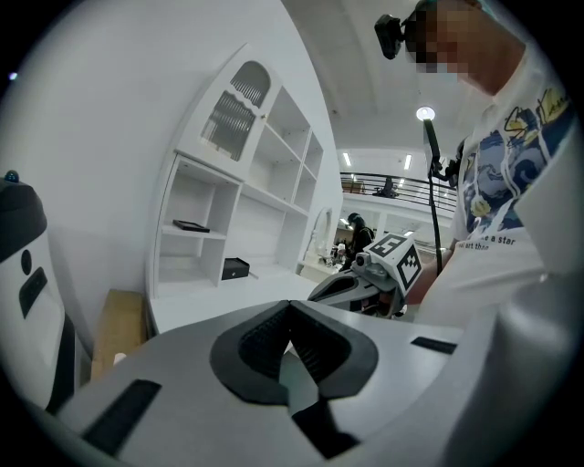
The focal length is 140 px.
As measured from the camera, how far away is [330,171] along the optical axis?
1.833 meters

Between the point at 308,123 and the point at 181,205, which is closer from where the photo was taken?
the point at 181,205

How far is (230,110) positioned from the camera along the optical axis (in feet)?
1.319

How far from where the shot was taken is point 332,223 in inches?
86.84

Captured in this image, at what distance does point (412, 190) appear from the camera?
3.806 m

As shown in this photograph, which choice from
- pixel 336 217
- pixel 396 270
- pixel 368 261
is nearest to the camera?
pixel 396 270

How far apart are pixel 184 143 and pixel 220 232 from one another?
373 millimetres

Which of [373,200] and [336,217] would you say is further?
[373,200]

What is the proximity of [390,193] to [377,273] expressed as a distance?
15.712 ft

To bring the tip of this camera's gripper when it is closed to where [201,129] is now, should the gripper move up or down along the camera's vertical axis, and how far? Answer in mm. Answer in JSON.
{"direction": "up", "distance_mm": 390}

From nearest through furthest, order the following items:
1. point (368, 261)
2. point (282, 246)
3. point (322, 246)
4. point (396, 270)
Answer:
point (396, 270)
point (368, 261)
point (282, 246)
point (322, 246)

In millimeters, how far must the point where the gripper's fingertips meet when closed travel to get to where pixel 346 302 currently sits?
95

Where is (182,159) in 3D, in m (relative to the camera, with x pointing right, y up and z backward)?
(-0.340, 0.233, -0.336)

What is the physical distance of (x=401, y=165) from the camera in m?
3.967

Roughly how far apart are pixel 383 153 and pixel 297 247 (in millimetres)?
5353

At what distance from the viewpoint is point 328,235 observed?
211.1 centimetres

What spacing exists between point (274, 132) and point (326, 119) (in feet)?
4.739

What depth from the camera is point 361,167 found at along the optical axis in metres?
4.626

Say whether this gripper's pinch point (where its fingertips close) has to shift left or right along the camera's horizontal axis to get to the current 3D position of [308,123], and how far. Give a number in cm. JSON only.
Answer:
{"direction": "right", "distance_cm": 11.8}

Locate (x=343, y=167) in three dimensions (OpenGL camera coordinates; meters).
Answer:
(2.055, 2.593, -4.927)

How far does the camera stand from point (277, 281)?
2.821 feet

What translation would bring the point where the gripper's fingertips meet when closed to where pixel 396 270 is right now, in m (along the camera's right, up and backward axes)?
(0.143, 0.000, -0.056)

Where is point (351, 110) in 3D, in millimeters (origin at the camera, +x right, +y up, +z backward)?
(2050, 4159, -3528)

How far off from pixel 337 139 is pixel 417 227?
3.960 m

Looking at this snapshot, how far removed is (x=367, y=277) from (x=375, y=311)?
5.8 cm

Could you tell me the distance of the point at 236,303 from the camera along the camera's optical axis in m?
0.502
